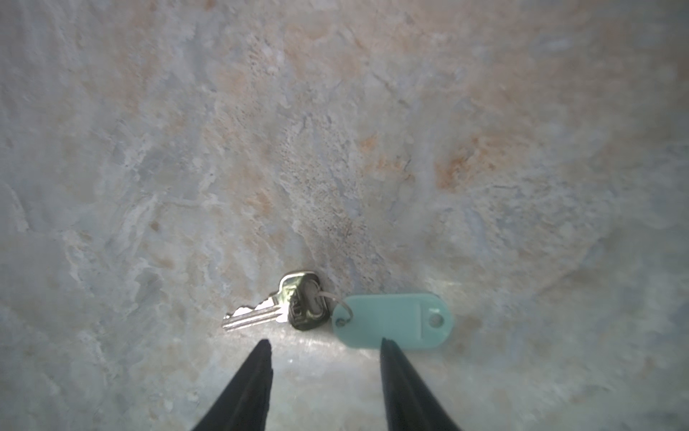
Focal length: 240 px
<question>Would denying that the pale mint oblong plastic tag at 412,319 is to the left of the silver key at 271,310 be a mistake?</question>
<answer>no</answer>
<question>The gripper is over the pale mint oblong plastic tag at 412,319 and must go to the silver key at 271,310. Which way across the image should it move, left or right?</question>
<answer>left</answer>
